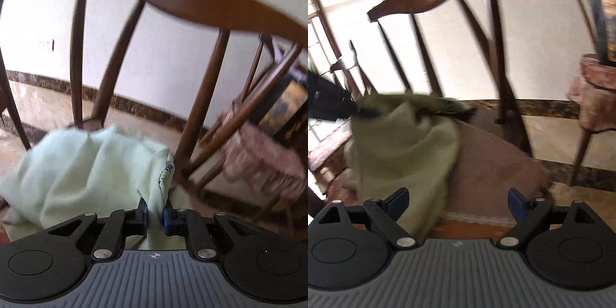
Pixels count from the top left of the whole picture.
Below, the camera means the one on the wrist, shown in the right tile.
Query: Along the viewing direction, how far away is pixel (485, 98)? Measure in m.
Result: Pixel (485, 98) appears at a camera distance of 1.361 m.
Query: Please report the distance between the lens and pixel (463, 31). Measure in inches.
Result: Pixel (463, 31) has a depth from the camera of 39.6 in.
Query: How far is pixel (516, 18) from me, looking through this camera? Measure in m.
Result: Relative to the camera, pixel (516, 18) sits at a depth of 0.769 m.
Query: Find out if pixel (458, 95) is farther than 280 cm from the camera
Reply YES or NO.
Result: NO
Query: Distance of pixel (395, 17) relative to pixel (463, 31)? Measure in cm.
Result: The 3D distance between pixel (463, 31) and pixel (395, 17) comes to 69.2 cm.
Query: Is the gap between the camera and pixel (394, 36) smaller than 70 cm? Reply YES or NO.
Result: NO
